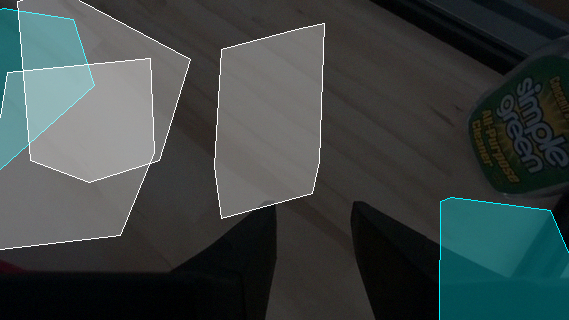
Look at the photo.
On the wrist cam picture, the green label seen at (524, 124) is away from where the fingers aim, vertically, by 0.4 cm up.
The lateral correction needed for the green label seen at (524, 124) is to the right.
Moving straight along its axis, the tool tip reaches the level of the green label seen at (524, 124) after 12.5 cm.
